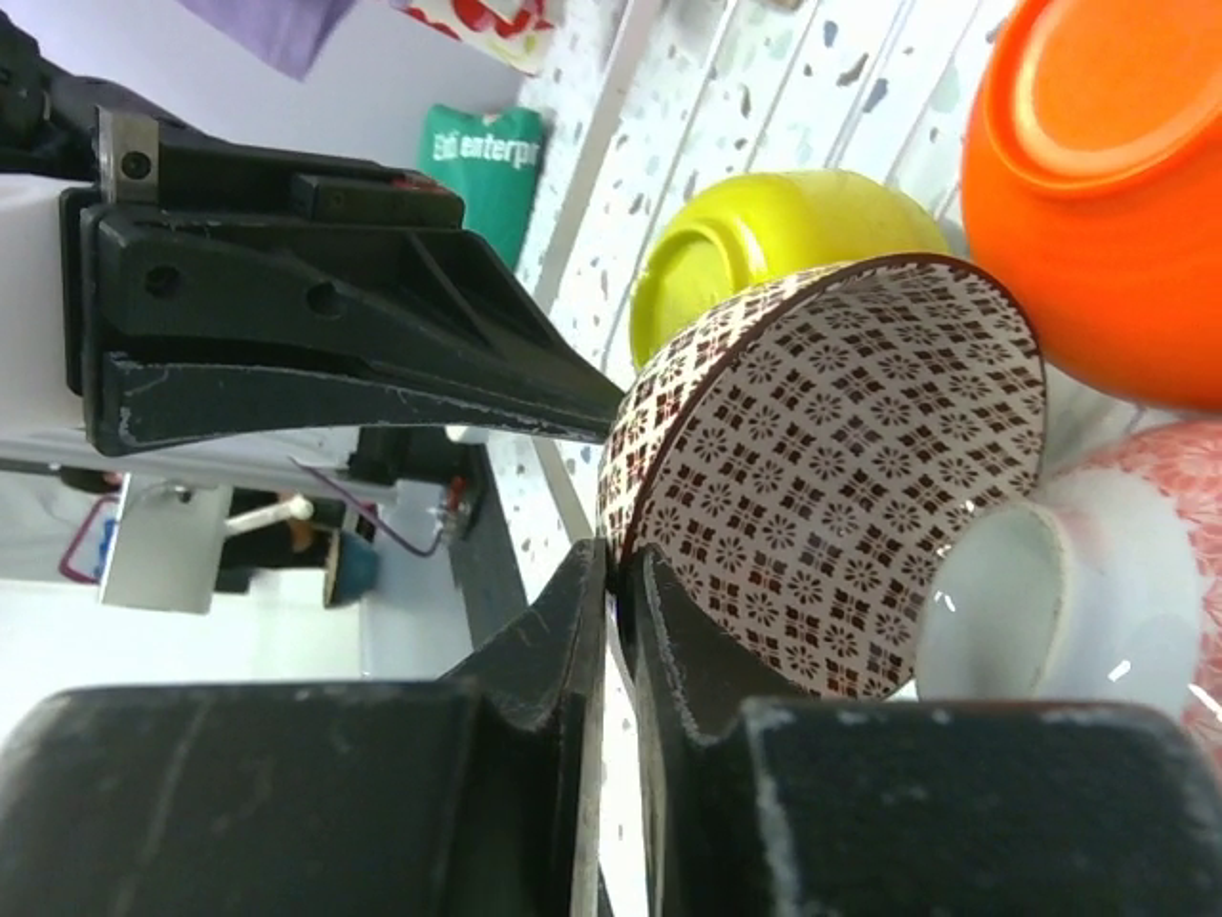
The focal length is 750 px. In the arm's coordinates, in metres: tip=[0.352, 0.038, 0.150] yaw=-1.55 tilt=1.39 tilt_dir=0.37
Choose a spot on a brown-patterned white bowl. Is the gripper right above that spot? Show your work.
Brown-patterned white bowl: pixel (808, 447)
Spot straight below the gripper: (1062, 603)
Error right in the picture ≈ -0.001 m
Error up in the picture ≈ 0.032 m
Picture right, in the arm's axes = (cos(yaw), sin(yaw)) = (cos(-1.55), sin(-1.55)) = (0.021, -1.000)
Picture up, in the arm's axes = (-sin(yaw), cos(yaw)) = (1.000, 0.021)
Move = error right × picture right + error up × picture up = -0.001 × (0.021, -1.000) + 0.032 × (1.000, 0.021) = (0.032, 0.002) m
Target = tip + move = (0.352, 0.038) + (0.032, 0.002) = (0.384, 0.040) m
Distance to move = √(0.032² + 0.002²) = 0.032 m
Lined up (within 0.02 m)? 0.032 ≥ 0.02, so no
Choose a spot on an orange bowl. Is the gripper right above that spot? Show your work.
Orange bowl: pixel (1093, 153)
Spot straight below the gripper: (1062, 603)
Error right in the picture ≈ 0.073 m
Error up in the picture ≈ 0.065 m
Picture right, in the arm's axes = (cos(yaw), sin(yaw)) = (cos(-1.55), sin(-1.55)) = (0.021, -1.000)
Picture up, in the arm's axes = (-sin(yaw), cos(yaw)) = (1.000, 0.021)
Move = error right × picture right + error up × picture up = 0.073 × (0.021, -1.000) + 0.065 × (1.000, 0.021) = (0.067, -0.072) m
Target = tip + move = (0.352, 0.038) + (0.067, -0.072) = (0.419, -0.034) m
Distance to move = √(0.067² + (-0.072)²) = 0.098 m
Lined up (within 0.02 m)? 0.098 ≥ 0.02, so no
